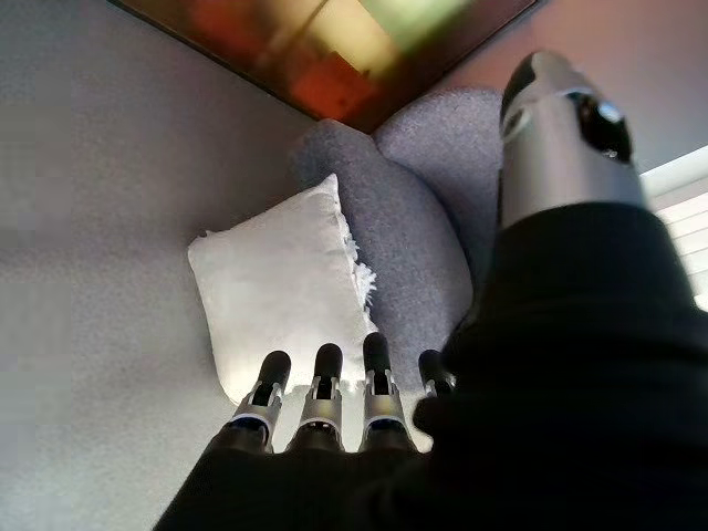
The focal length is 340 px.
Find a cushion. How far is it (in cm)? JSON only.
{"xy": [283, 284], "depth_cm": 62.0}
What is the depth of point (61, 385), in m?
0.54
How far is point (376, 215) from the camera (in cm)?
73.7
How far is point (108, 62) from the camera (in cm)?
82.1
